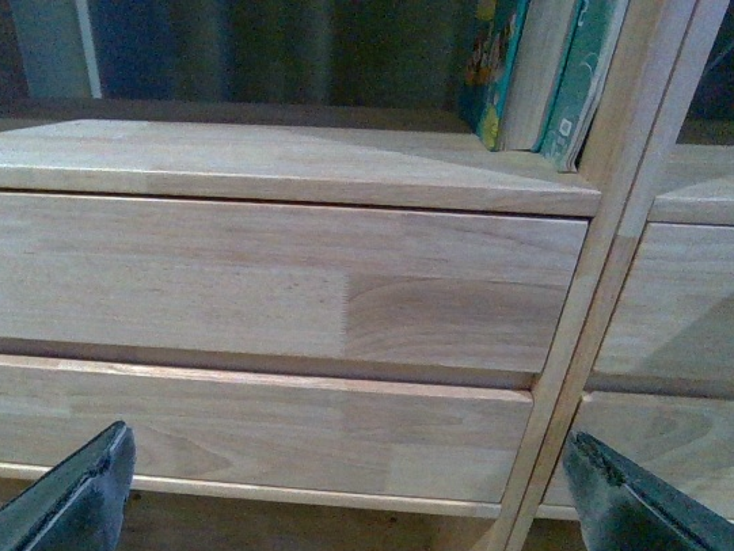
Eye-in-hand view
[request] to reach the teal book at (584, 68) do the jaws go right?
[reply] yes
[request] How far in front of the tool tip does the teal book at (584, 68) sit along the approach axis, ignoring sideways offset, in centimeters? Answer in a sentence.
[reply] Counting only the direction the gripper points, the teal book at (584, 68) is ahead of the jaw tips by 34.9 centimetres.
